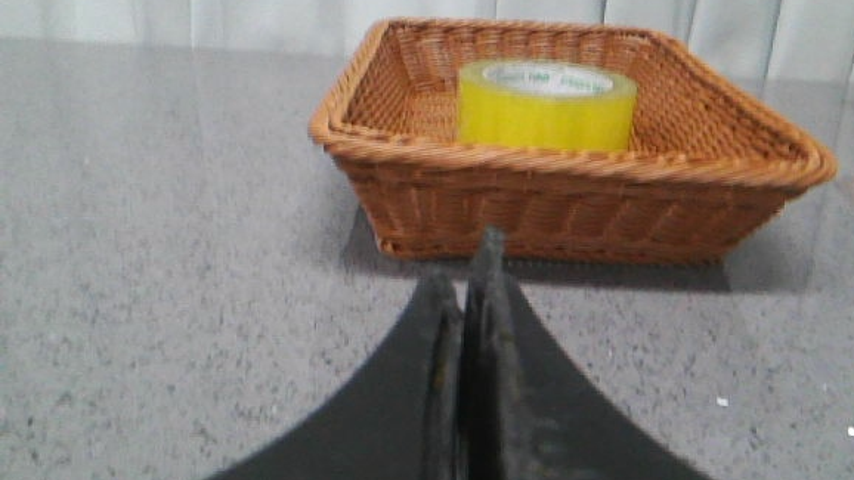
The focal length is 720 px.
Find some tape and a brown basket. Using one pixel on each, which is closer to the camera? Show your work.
Tape: pixel (517, 104), depth ~ 40.6 cm
Brown basket: pixel (714, 163), depth ~ 31.3 cm
Depths: 31.3 < 40.6
Answer: brown basket
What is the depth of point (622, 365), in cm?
28.4
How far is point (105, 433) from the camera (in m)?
0.23
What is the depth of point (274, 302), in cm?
31.2
